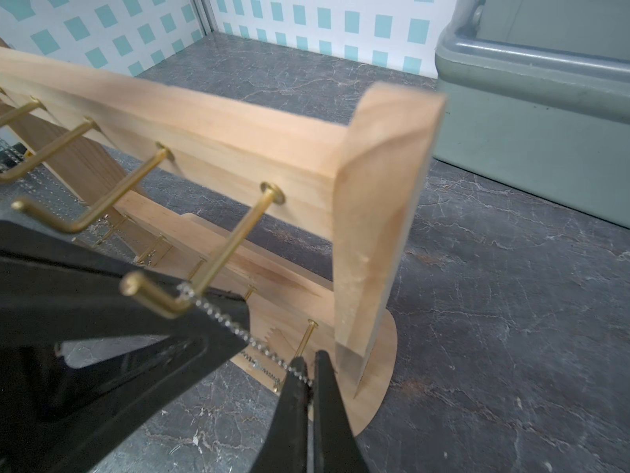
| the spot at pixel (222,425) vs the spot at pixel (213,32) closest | the spot at pixel (222,425) |
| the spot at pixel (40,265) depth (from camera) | 67 millimeters |
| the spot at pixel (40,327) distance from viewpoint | 58 millimeters |
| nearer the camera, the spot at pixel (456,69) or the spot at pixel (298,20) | the spot at pixel (456,69) |
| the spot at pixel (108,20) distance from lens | 512 millimeters |
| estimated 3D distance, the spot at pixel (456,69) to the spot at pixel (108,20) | 675 millimeters |
